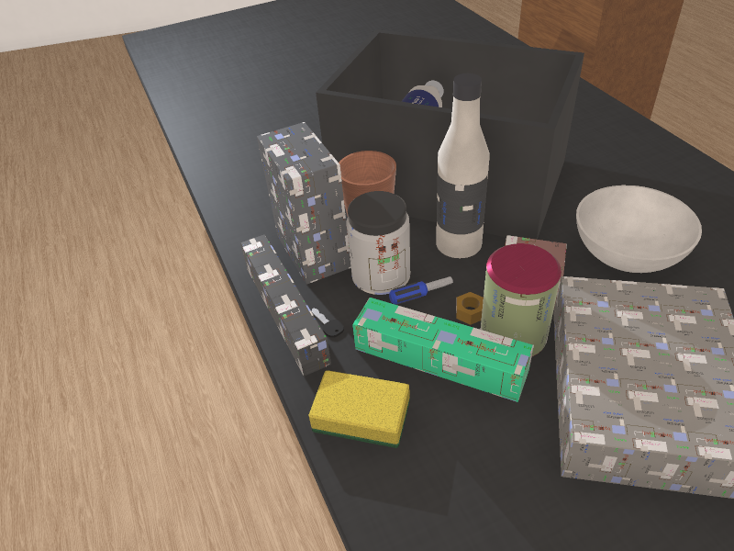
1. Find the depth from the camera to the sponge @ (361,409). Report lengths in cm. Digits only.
61.4
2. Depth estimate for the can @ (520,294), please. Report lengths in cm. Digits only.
60.8
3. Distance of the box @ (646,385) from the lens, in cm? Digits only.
57.6
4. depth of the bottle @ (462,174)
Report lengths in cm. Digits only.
71.4
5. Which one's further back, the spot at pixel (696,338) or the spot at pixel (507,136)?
spot at pixel (507,136)
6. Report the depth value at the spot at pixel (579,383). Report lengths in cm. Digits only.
58.2
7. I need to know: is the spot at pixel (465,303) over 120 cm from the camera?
no
